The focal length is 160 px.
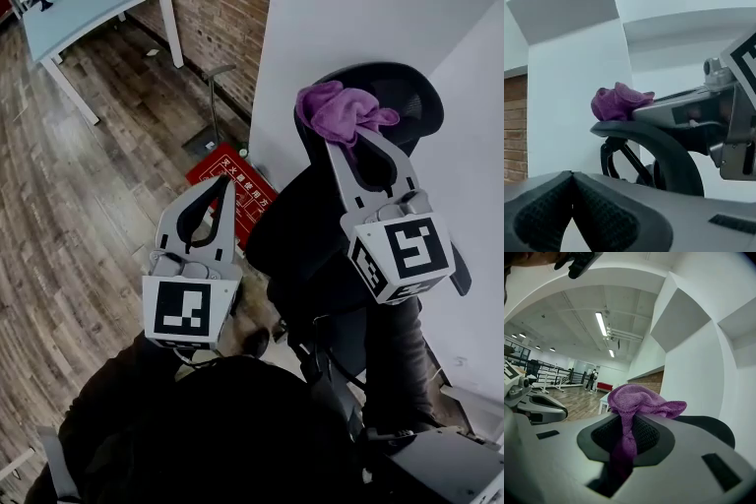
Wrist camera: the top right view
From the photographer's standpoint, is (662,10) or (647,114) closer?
(647,114)

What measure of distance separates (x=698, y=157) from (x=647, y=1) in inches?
24.52

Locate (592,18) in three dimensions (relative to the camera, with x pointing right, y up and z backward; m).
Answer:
(-0.108, 0.382, -0.461)

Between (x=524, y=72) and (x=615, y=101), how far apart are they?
2.286 feet

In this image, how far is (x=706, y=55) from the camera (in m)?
0.652

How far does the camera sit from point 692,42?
65.3 centimetres

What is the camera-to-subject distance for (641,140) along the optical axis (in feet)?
0.593

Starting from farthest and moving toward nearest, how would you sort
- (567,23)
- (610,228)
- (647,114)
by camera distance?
1. (567,23)
2. (647,114)
3. (610,228)

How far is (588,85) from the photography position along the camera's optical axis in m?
0.485

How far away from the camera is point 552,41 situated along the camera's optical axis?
0.489 meters

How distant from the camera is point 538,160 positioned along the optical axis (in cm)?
49.2

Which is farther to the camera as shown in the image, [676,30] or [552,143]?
[676,30]

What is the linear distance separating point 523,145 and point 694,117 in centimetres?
82.1

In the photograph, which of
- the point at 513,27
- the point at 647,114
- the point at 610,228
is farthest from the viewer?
the point at 513,27

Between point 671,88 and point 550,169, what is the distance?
22.13 inches

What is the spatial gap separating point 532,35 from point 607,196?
66.2 cm

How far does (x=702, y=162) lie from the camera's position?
65.2 cm

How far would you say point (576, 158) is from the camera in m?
0.485

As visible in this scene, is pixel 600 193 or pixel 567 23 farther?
pixel 567 23

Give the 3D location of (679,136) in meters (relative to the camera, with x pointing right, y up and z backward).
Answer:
(0.058, -0.013, -0.197)

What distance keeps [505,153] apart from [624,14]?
93.6cm

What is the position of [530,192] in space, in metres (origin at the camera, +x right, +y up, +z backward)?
(-0.049, -0.038, -0.070)

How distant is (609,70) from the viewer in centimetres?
48.1
